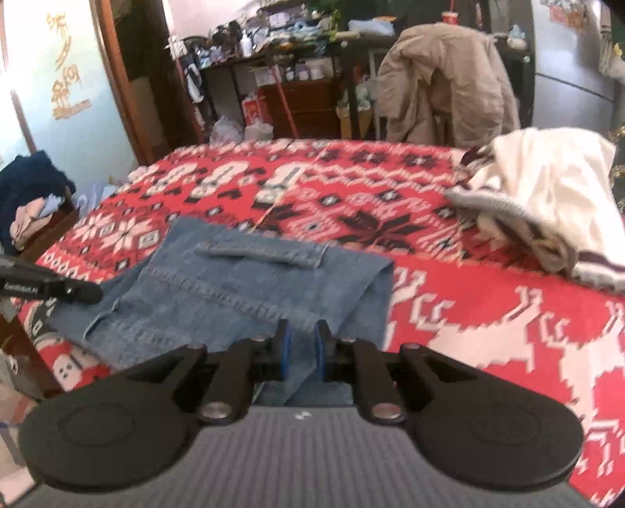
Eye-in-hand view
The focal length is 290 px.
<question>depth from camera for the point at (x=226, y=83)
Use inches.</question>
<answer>83.4 in</answer>
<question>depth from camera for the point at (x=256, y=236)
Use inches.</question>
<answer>10.8 in</answer>
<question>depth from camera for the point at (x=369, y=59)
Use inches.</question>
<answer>57.3 in</answer>
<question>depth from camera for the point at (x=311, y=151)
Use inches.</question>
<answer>19.5 in</answer>
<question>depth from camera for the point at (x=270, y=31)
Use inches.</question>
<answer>59.8 in</answer>
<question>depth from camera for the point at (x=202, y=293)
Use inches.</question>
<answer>8.5 in</answer>
